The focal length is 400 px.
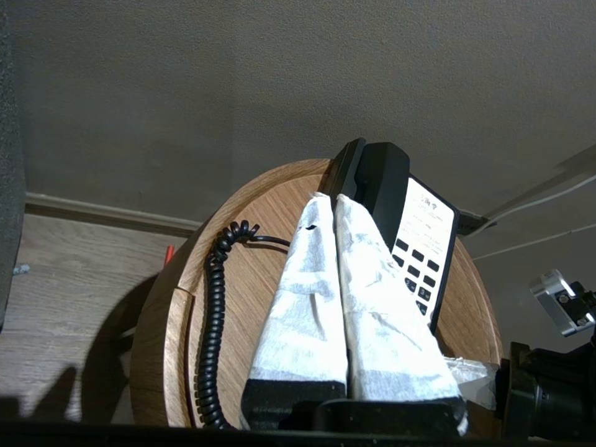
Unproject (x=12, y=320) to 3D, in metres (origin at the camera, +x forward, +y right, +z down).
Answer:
(0.757, -0.538, 0.182)

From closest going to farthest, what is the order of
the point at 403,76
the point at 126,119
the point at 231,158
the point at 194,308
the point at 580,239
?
the point at 194,308 → the point at 403,76 → the point at 126,119 → the point at 231,158 → the point at 580,239

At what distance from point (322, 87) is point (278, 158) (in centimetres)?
17.2

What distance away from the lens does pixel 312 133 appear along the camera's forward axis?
0.569 meters

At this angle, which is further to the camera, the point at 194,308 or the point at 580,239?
the point at 580,239

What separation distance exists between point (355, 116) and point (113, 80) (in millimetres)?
297

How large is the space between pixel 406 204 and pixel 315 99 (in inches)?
7.29

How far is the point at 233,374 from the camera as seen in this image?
32.8cm

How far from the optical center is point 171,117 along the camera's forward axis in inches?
20.87

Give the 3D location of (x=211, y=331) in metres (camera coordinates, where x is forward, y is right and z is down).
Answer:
(0.318, -0.067, 0.085)

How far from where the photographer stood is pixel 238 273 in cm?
35.7

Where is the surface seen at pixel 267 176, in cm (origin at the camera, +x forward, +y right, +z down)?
(40.5, -3.0, -4.7)

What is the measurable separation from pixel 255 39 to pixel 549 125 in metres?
0.416

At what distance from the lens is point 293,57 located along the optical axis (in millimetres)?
436

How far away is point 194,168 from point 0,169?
0.939ft

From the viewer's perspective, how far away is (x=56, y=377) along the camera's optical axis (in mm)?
770

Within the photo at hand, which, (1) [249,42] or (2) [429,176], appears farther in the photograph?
(2) [429,176]

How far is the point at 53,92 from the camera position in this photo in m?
0.480

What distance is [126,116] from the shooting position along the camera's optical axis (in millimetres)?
526

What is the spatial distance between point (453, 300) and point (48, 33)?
527mm

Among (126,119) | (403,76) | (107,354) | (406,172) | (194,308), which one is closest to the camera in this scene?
(194,308)

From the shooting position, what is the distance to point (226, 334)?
0.334 metres

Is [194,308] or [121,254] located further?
[121,254]
